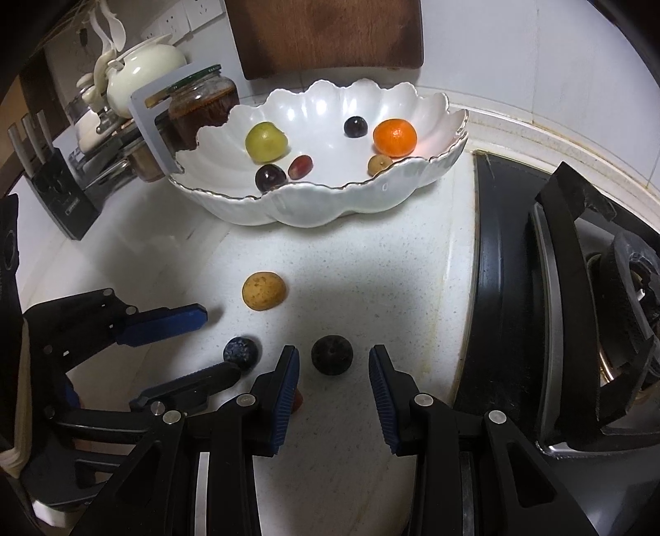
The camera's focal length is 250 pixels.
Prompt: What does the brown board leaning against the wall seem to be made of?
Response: Wood

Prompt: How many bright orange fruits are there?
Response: One

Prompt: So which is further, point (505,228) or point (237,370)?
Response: point (505,228)

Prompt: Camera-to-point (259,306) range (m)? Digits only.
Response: 0.152

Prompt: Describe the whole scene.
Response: A kitchen counter holds a white bowl with wavy edges, with several small round fruits inside it and a few more on the counter in front. Black gripper parts with blue tips reach in from the bottom and left. A stove is on the right, and a knife block, a jar and other kitchenware are on the left.

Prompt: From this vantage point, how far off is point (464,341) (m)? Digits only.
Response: 0.133

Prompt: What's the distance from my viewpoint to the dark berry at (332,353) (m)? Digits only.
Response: 0.130

